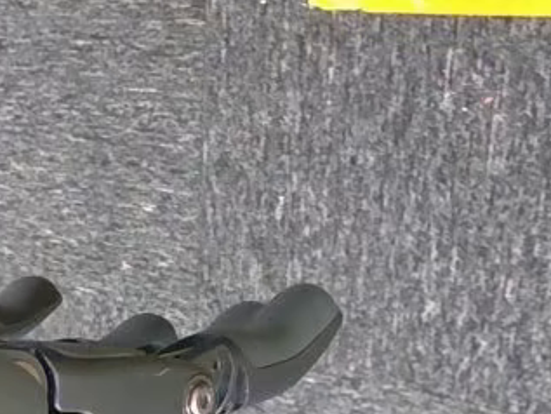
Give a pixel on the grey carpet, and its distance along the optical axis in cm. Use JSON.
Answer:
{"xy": [527, 315], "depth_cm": 48.4}

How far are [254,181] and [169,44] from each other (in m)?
0.118

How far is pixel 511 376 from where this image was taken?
0.491 metres

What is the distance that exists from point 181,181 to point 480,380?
234 millimetres

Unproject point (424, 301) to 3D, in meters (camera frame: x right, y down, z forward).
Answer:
(0.089, 0.059, 0.505)

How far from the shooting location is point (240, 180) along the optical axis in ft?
1.783

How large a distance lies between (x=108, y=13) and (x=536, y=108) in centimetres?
30.2

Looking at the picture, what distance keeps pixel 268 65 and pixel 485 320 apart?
0.210m

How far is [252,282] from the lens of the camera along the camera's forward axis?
547 millimetres

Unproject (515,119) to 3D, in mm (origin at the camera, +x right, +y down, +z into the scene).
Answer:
(133, -50, 474)

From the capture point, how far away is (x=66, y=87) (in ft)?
1.949

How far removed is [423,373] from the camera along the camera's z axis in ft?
1.678

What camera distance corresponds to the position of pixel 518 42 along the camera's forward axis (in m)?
0.469

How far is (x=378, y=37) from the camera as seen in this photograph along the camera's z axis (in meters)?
0.499

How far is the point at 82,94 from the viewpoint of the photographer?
1.930ft
